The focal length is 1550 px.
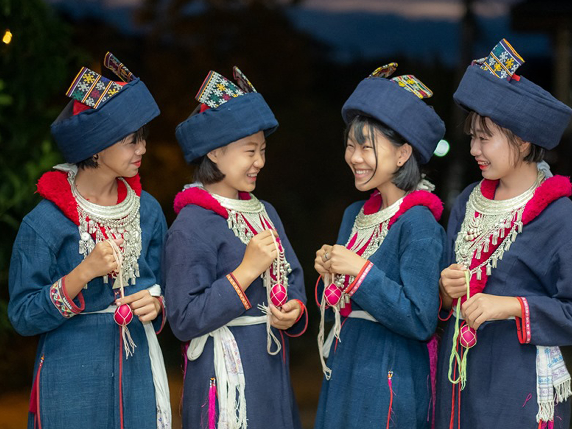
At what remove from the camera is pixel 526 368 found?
4.88 metres

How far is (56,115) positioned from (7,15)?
1.21 meters

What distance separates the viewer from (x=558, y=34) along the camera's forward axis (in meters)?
16.9

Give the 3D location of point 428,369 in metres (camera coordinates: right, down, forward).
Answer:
(0.49, 0.53, 5.32)

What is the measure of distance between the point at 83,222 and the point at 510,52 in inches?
59.8

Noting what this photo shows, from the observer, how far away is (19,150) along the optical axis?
27.3ft

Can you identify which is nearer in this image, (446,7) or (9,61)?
(9,61)

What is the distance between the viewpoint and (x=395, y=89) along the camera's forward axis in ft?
17.2

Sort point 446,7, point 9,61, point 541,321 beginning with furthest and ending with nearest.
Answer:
point 446,7 > point 9,61 > point 541,321

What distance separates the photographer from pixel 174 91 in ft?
51.2

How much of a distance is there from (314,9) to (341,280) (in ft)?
40.1

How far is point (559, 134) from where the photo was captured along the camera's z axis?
5.06m

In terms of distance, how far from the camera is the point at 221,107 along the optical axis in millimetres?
5346

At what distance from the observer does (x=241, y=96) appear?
17.7 feet

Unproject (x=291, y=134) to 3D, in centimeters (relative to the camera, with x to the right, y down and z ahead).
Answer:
(6, -88, 1694)

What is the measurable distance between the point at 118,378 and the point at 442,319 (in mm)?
1116

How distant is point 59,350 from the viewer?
5.11 metres

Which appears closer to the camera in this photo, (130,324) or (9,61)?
(130,324)

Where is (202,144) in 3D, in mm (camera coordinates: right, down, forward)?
(-289, -244, 5393)

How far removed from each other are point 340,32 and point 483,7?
5.48 ft

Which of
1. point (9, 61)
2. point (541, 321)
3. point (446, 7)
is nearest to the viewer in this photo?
point (541, 321)

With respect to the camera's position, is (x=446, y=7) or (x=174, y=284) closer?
(x=174, y=284)

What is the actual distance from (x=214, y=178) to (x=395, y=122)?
2.35 ft
